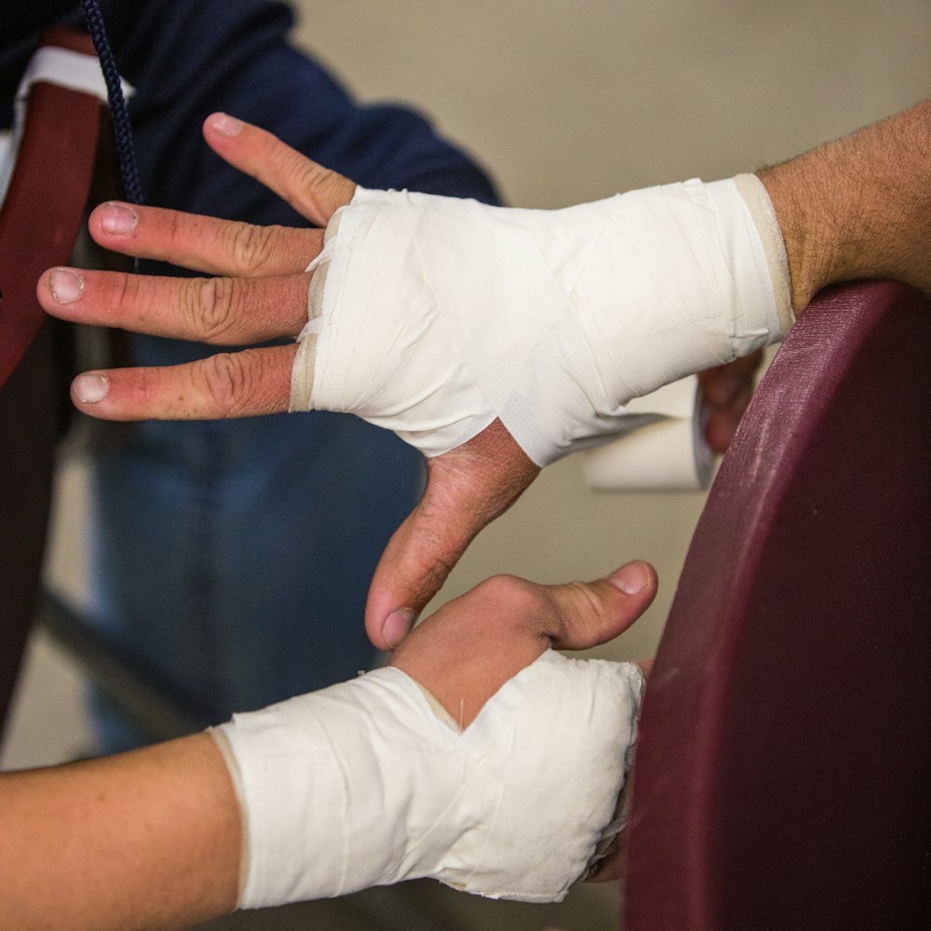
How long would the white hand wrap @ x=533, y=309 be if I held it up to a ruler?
about 16 cm
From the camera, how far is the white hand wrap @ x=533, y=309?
about 44 cm
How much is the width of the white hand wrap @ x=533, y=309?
about 8 cm
